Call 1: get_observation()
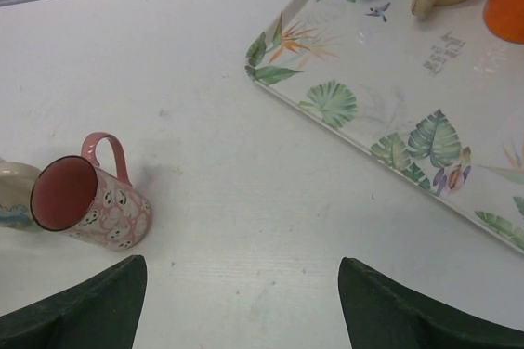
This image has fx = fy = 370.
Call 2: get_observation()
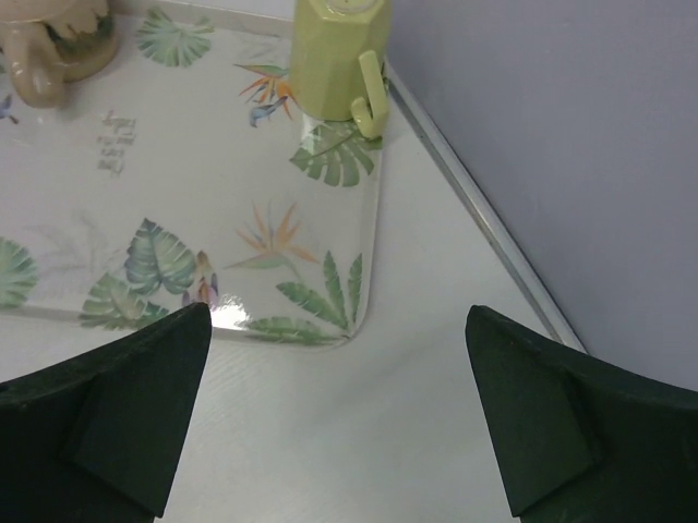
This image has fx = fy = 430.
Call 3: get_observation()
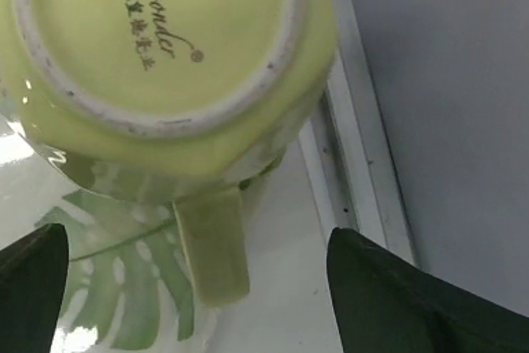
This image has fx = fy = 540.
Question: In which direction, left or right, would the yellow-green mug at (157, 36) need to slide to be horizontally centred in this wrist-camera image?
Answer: Right

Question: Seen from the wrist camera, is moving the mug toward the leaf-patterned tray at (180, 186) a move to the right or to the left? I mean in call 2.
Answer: Left

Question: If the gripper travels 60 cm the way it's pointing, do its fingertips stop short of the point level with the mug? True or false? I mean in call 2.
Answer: False

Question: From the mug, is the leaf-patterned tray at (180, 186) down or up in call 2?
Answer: Down

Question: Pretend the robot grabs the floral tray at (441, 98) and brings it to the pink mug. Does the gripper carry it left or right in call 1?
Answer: Left

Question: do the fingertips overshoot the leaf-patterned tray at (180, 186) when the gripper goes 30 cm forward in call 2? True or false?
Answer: True

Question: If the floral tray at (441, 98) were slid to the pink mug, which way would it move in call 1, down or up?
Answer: Down

